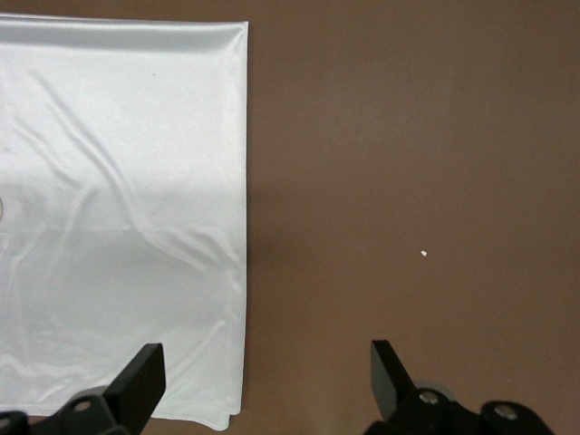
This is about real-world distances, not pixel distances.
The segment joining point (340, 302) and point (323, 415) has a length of 23 centimetres.
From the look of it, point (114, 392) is 11 centimetres from the camera.
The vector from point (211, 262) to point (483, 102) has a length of 51 centimetres.
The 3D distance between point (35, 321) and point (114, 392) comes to 67 centimetres.
